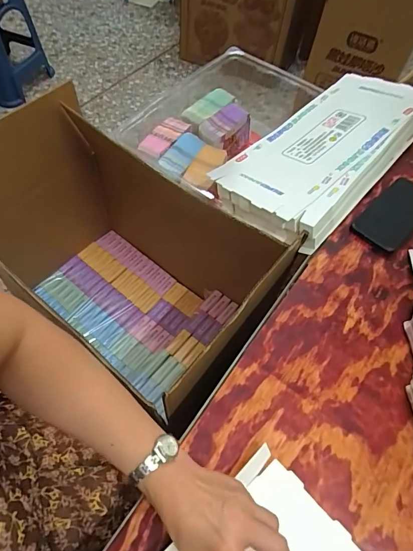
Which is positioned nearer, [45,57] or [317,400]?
[317,400]

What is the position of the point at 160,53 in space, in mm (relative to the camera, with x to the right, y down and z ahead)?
(-243, -1137, 1952)

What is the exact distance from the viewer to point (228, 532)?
1.030 ft

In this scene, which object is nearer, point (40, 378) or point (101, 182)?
point (40, 378)

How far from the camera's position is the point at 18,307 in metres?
0.33

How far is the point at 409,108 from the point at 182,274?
0.62 m

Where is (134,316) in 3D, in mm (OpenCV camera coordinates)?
(-195, 109, 988)

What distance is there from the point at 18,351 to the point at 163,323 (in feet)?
2.23

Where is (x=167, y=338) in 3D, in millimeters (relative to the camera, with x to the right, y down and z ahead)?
(-105, 165, 969)

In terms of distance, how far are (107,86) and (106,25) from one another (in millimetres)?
435

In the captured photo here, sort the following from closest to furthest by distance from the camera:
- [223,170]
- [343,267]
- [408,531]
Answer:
[408,531]
[343,267]
[223,170]

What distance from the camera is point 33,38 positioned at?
5.966 feet

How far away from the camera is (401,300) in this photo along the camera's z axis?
567 mm

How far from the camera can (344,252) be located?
0.61 meters

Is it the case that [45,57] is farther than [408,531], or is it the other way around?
[45,57]

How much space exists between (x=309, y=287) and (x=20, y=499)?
0.45 meters

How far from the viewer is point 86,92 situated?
180.4cm

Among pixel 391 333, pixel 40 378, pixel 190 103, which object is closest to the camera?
pixel 40 378

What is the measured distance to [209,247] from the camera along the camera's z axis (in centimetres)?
92.3

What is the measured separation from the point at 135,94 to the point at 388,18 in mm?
1057

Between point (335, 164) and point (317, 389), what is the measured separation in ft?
1.23

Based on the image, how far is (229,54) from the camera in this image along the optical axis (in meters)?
0.92

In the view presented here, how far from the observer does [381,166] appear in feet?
2.19
